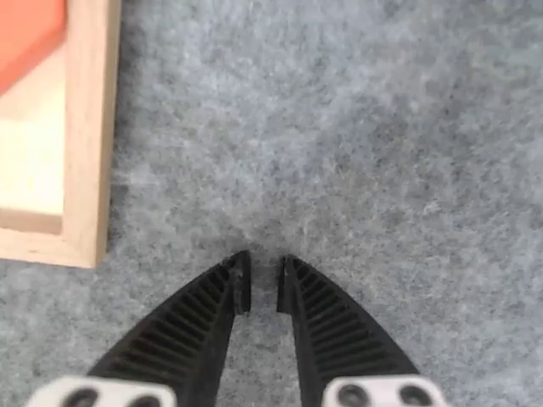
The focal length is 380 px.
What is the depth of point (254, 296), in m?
0.122
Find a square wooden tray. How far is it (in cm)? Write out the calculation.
Location: (57, 114)
Edges: (48, 262), (60, 48)
Apparent size = sqrt((60 - 48)^2 + (262 - 48)^2) = 214 px
Actual size ≈ 5.6 cm
Distance = focal length * actual size / apparent size = 380 * 5.6 / 214 = 9.9 cm
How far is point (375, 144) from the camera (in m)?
0.110
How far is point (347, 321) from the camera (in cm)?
9.5
